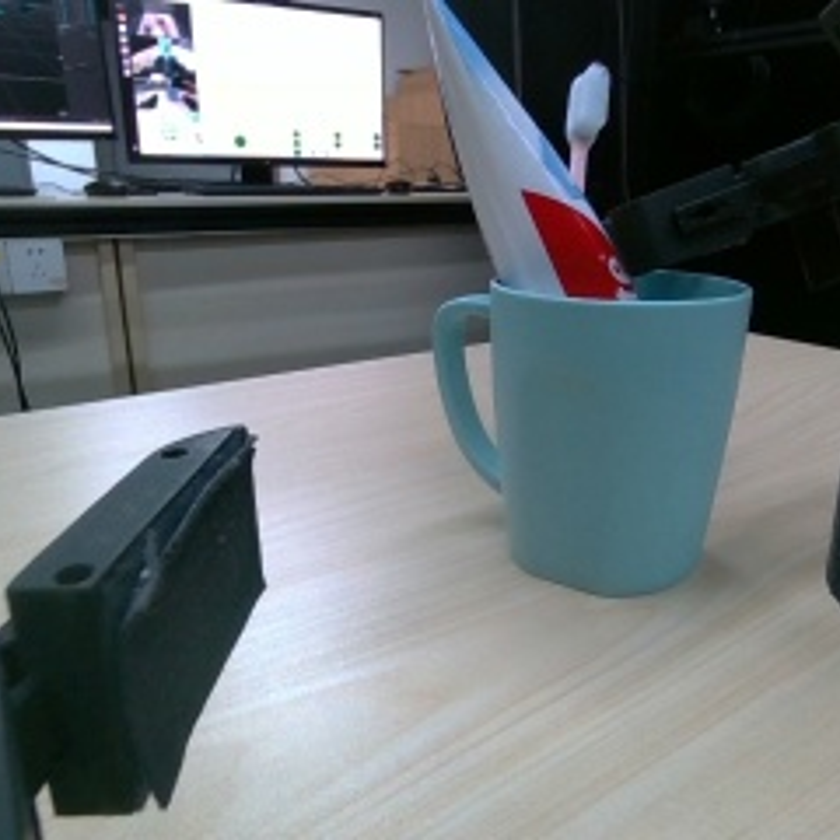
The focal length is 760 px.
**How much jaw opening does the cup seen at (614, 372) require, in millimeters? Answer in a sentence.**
The breadth of the cup seen at (614, 372) is about 98 mm.

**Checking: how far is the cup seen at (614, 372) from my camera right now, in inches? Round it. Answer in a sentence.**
The cup seen at (614, 372) appears at a camera distance of 9 in.

